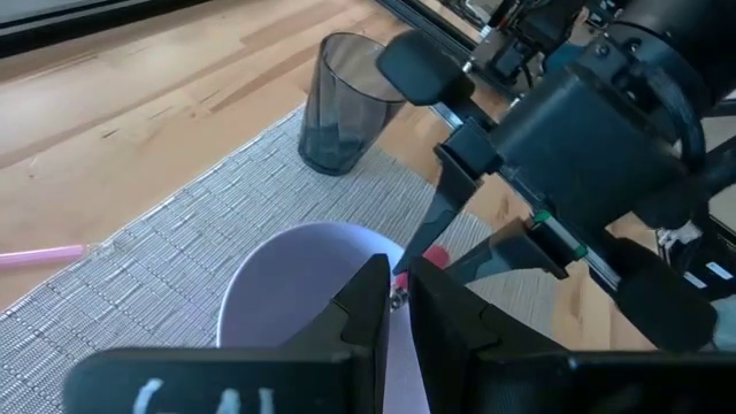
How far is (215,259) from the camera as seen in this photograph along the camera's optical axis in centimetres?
29.5

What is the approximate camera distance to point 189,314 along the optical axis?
26.5 cm

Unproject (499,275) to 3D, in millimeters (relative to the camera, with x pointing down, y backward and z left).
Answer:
(72, -414, -144)

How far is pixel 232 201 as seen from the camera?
330mm

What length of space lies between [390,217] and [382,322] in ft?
1.077

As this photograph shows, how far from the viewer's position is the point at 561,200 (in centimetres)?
12.4

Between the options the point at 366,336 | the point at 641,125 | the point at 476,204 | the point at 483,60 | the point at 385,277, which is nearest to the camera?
the point at 366,336

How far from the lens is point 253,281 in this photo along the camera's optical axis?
22.8 centimetres

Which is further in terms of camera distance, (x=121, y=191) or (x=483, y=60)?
(x=483, y=60)

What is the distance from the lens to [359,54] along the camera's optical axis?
354mm

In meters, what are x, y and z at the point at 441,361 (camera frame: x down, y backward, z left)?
(0.031, -0.076, -0.014)

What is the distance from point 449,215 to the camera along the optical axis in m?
0.193

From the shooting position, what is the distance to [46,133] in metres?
0.296

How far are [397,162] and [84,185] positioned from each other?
308mm

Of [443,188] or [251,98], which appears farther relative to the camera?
[251,98]

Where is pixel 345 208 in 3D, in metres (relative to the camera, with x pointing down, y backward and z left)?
(-0.002, -0.379, 0.025)

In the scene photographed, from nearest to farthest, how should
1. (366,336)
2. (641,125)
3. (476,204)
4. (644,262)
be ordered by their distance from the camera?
1. (366,336)
2. (641,125)
3. (644,262)
4. (476,204)

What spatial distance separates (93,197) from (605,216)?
332mm

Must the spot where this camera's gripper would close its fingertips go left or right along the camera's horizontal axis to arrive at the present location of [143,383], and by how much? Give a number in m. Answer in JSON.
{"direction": "left", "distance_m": 0.032}

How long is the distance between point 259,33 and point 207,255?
33.3 cm

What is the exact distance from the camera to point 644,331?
158mm

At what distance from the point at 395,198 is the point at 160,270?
24.0 cm

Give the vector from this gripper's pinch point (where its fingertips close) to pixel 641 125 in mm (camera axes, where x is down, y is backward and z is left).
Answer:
(-45, -3, -73)

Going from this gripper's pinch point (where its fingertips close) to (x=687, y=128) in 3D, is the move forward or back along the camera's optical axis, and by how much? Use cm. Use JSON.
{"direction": "forward", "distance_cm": 2.4}

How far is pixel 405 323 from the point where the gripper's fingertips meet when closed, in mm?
136

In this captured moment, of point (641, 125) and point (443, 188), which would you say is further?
point (443, 188)

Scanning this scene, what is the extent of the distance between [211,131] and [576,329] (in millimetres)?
448
